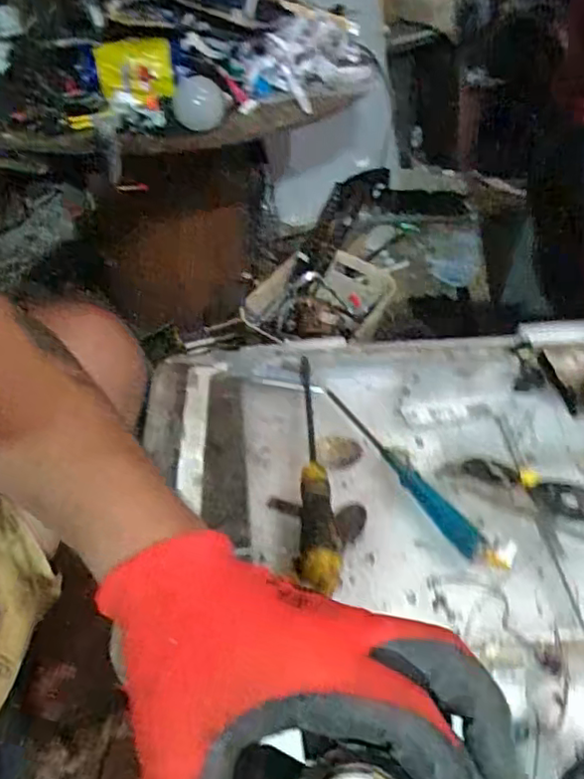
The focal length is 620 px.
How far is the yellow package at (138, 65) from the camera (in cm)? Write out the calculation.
Endpoints: (96, 71), (174, 71)
True size ≈ 10.6 cm
Size in pixels = 174 - 96 = 78 px
Distance from the camera = focal length * true size / size in pixels = 620 * 10.6 / 78 = 84.3 cm
